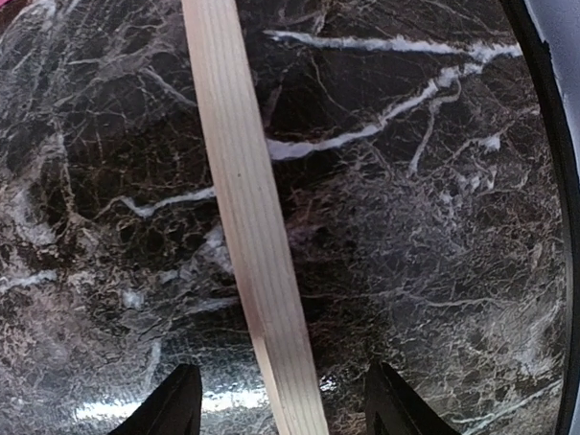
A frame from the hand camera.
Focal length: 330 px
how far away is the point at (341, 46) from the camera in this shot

approx. 11.3 cm

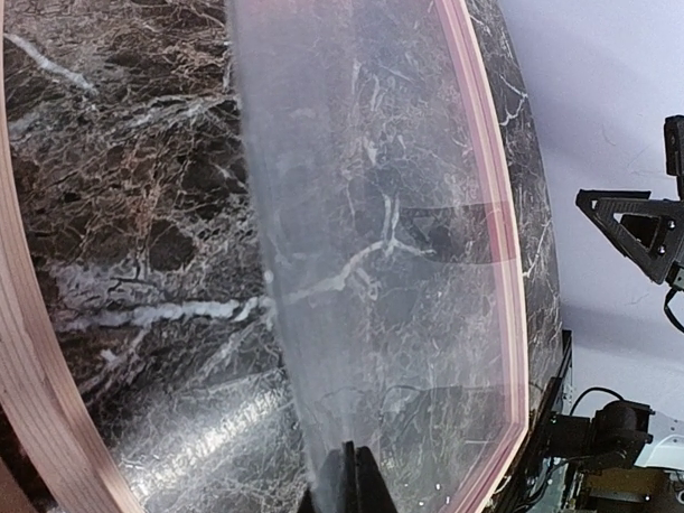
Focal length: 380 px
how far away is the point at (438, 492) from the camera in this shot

approx. 23.4 cm

